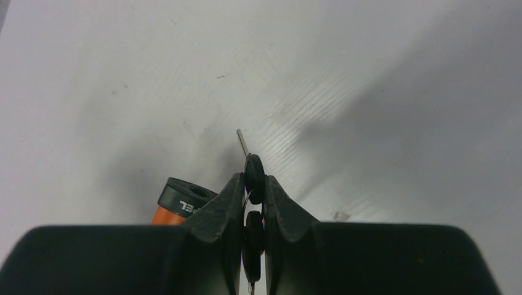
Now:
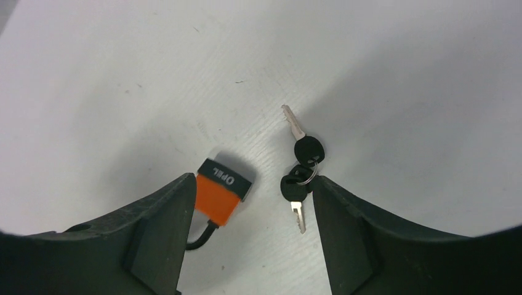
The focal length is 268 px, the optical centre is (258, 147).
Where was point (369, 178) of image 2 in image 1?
[363, 177]
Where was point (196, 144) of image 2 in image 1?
[183, 143]
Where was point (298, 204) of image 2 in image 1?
hidden
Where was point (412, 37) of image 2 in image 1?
[407, 13]
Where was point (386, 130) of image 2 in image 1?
[381, 123]
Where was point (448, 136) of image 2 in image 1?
[454, 128]
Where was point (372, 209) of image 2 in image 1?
on the gripper
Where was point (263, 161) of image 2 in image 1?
hidden
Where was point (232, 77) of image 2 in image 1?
[214, 71]
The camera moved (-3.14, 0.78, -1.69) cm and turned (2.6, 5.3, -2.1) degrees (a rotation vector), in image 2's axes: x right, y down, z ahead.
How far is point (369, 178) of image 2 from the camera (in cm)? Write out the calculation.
Same point in image 1: (363, 177)
Lens distortion: small
Corrected for the turn = (363, 177) rotated by (-2.6, -5.3, 2.1) degrees = (335, 192)
Shift in x = 335 − 369 = -34 px
Pixels from centre = 335 − 258 = 77 px
Depth = (focal length × move right − pixels from centre × move ahead) / shift = (268 × (-3.14) − 77 × (-1.69)) / (-34) = (-841.52 − (-130.13)) / (-34) = -711.39 / (-34) = 20.9 cm
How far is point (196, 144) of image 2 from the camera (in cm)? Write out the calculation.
Same point in image 1: (183, 143)
Lens distortion: small
Corrected for the turn = (183, 143) rotated by (-2.6, -5.3, 2.1) degrees = (155, 152)
Shift in x = 155 − 196 = -41 px
Pixels from centre = 155 − 258 = -103 px
Depth = (focal length × move right − pixels from centre × move ahead) / shift = (268 × (-3.14) − (-103) × (-1.69)) / (-41) = (-841.52 − 174.07) / (-41) = -1015.59 / (-41) = 24.8 cm
